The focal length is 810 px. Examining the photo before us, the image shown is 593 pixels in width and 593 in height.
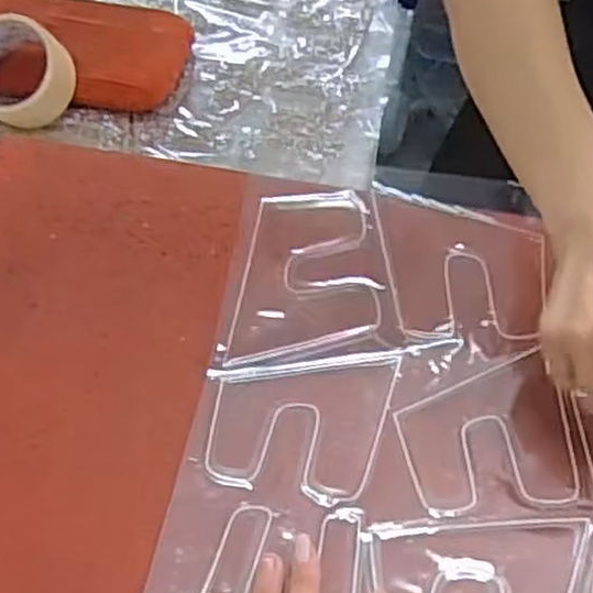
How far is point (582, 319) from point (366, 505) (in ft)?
0.509

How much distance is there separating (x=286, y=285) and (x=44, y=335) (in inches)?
6.33

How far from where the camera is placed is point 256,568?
0.421 m

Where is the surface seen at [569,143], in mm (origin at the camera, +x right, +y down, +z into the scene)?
(160, -90, 484)

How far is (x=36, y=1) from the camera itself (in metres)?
0.823

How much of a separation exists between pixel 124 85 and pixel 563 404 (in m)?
0.490

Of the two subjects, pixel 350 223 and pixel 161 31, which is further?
pixel 161 31

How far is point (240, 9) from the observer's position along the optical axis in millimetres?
898

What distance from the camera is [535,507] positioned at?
0.454m

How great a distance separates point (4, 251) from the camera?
56.3cm

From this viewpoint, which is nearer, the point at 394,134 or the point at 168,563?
the point at 168,563

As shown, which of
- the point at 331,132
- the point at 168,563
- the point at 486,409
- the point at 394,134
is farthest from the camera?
the point at 394,134

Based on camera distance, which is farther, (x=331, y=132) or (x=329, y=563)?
(x=331, y=132)

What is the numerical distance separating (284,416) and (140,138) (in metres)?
0.373

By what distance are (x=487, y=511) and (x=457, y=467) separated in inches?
1.19

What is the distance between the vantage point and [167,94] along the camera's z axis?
2.570 feet

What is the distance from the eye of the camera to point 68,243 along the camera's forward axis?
574 millimetres

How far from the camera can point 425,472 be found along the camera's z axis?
464mm

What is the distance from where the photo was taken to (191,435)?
0.477 meters

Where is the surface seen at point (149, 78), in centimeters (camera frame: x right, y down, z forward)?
(-14.0, -20.7, 76.7)

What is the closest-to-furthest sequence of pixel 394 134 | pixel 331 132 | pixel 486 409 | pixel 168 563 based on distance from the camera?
pixel 168 563
pixel 486 409
pixel 331 132
pixel 394 134

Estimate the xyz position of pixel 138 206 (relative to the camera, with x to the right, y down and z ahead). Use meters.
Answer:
(-0.117, -0.067, 0.593)

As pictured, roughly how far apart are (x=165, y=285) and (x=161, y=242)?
0.040 metres
